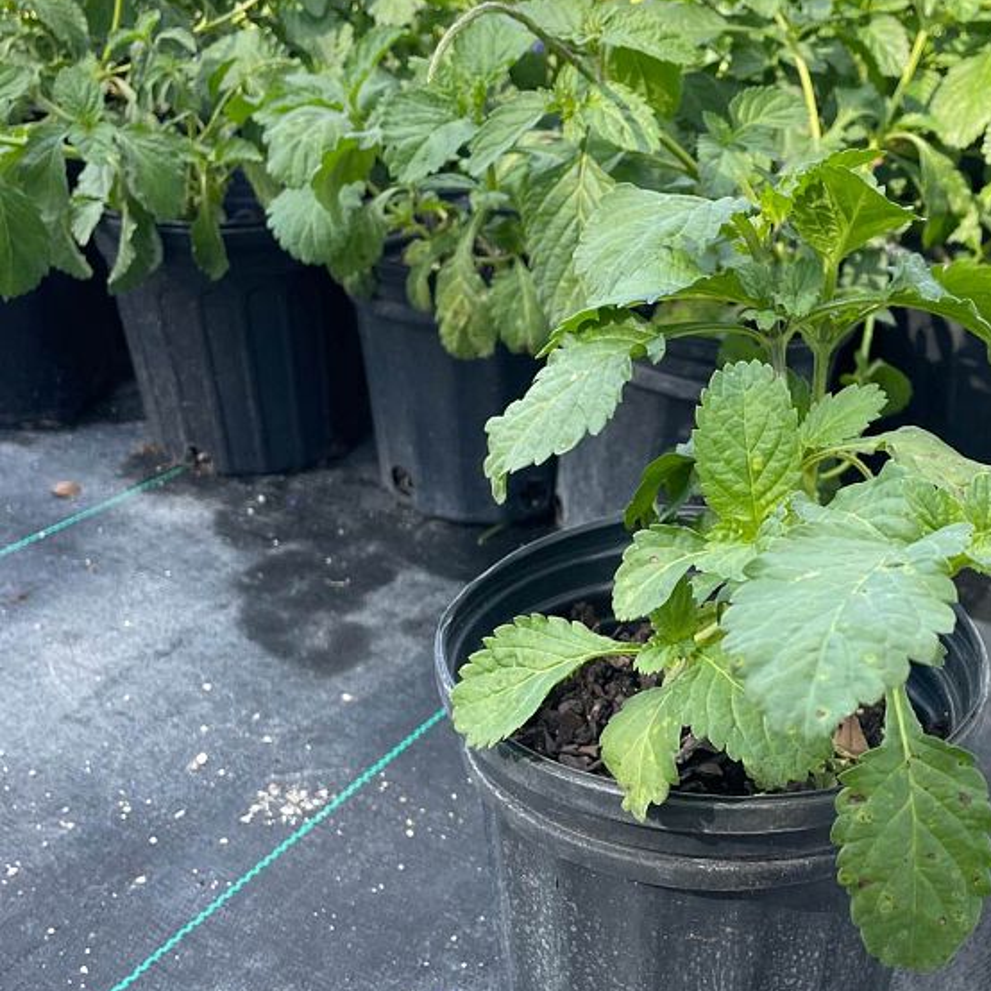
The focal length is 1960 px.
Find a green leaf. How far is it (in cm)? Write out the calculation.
Position in the image: (916, 845)
Edges: (906, 694), (920, 970)
Apparent size = sqrt((920 - 906)^2 + (970 - 694)^2) = 276 px
Real size ≈ 7.5 cm
Depth = focal length * real size / apparent size = 1960 * 7.5 / 276 = 53.3 cm
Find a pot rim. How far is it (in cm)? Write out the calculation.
Position in the image: (680, 800)
Edges: (433, 666), (959, 741)
Apparent size = sqrt((959 - 433)^2 + (741 - 666)^2) = 531 px
Real size ≈ 15.6 cm
Depth = focal length * real size / apparent size = 1960 * 15.6 / 531 = 57.6 cm
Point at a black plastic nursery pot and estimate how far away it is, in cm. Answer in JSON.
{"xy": [673, 916], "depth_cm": 60.5}
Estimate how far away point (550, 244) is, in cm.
76.4
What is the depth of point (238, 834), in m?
0.822
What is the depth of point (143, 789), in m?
0.848
